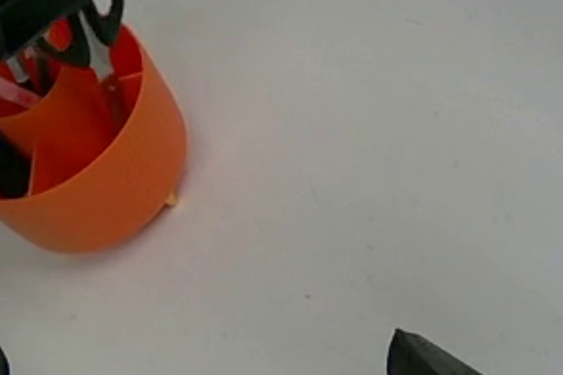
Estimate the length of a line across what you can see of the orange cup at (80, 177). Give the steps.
Actual size ≈ 10.6 cm
Endpoints: (44, 97), (111, 245)
Size in the image = √((111 - 44)² + (245 - 97)²) = 162 px
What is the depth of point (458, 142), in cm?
47.2
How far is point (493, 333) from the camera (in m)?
0.412
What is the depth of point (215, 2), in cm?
60.4
